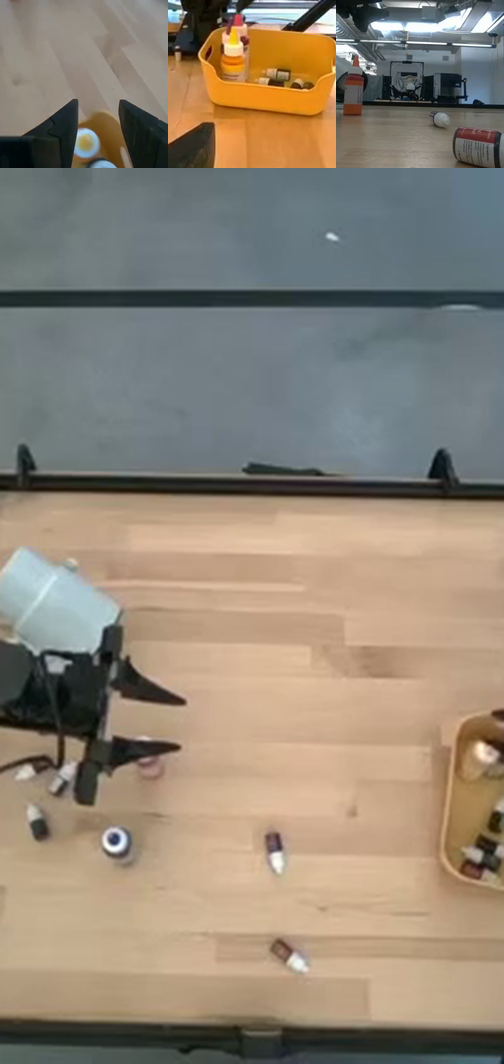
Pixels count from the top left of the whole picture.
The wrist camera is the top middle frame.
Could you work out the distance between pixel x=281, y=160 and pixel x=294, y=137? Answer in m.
0.048 metres
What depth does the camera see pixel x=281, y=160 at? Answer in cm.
41.7 centimetres
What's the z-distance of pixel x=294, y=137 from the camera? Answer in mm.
455 millimetres
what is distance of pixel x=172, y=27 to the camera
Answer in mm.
747 millimetres
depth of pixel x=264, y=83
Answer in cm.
55.0 centimetres
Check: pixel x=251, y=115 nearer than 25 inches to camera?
yes
